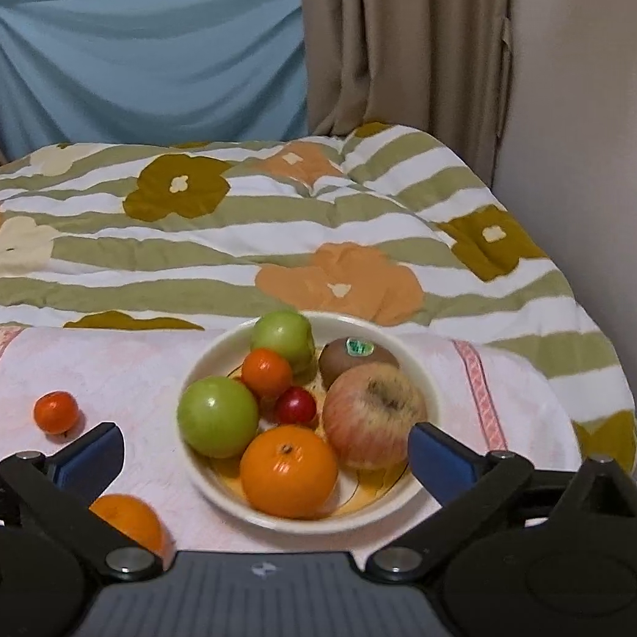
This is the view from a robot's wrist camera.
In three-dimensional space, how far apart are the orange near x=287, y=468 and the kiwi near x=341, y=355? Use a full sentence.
The Euclidean distance from the orange near x=287, y=468 to the kiwi near x=341, y=355 measures 0.112 metres.
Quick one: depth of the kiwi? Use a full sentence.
From the viewpoint of this photo, the kiwi is 0.344 metres away.
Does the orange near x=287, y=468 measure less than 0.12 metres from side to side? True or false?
true
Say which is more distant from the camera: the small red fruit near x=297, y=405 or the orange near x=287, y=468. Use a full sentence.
Comparing the orange near x=287, y=468 and the small red fruit near x=297, y=405, the more distant object is the small red fruit.
